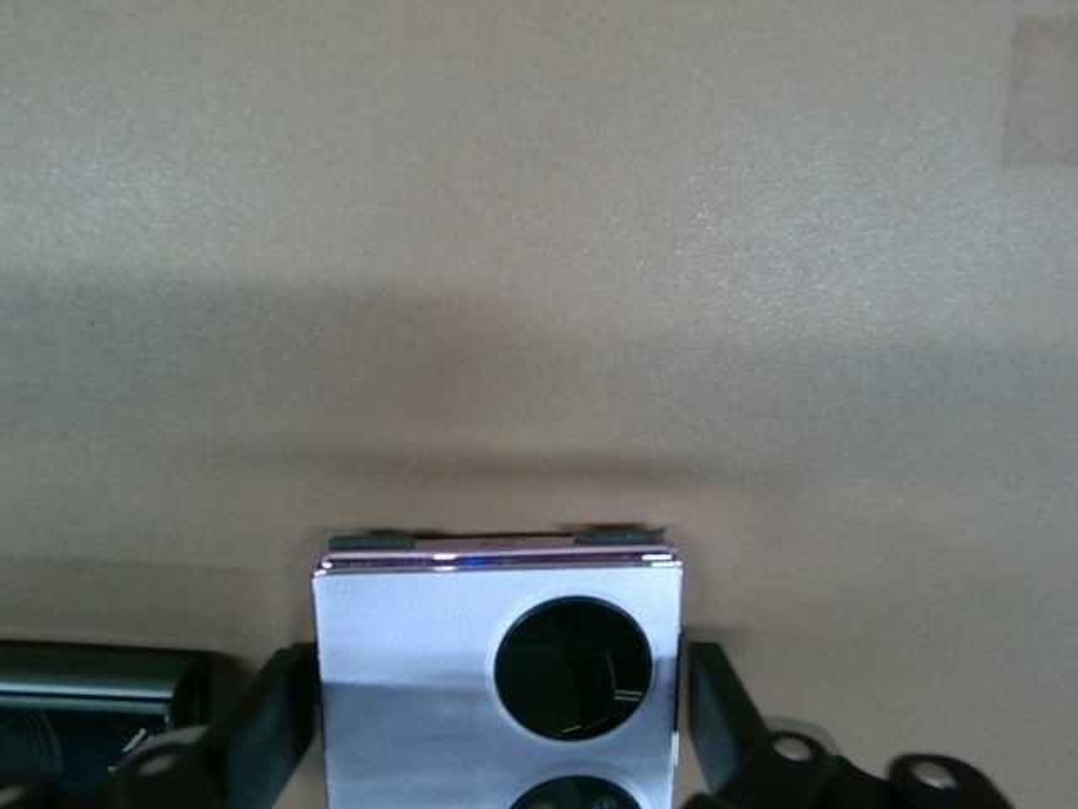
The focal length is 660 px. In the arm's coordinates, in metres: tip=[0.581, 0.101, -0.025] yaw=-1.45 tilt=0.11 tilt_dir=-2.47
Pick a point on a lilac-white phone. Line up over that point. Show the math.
Lilac-white phone: at (405, 673)
Spot straight below the gripper: (503, 658)
Gap right in the picture ≈ -0.019 m
Gap up in the picture ≈ 0.014 m (measured parallel to the ground, though from here the point appears below the landing spot)
Picture right, in the arm's axes = (cos(yaw), sin(yaw)) = (cos(-1.45), sin(-1.45)) = (0.121, -0.993)
Picture up, in the arm's axes = (-sin(yaw), cos(yaw)) = (0.993, 0.121)
Move = gap right * picture right + gap up * picture up = -0.019 * (0.121, -0.993) + 0.014 * (0.993, 0.121) = (0.012, 0.021) m
New position = tip + move = (0.581, 0.101) + (0.012, 0.021) = (0.593, 0.122) m
Length of the move = sqrt(0.012^2 + 0.021^2) = 0.024 m
Already lined up (within 0.02 m)? 0.024 >= 0.02, so no
